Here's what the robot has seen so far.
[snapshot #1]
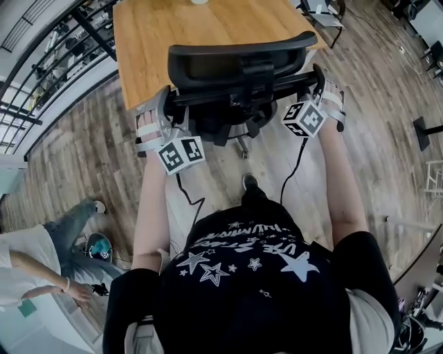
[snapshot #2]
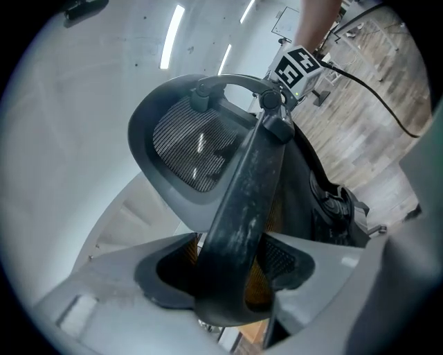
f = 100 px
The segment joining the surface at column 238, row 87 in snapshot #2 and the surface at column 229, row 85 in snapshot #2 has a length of 0.43 m.
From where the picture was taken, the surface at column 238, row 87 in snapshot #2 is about 3.53 m away.
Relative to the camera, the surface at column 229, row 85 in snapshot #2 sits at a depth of 3.57 m.
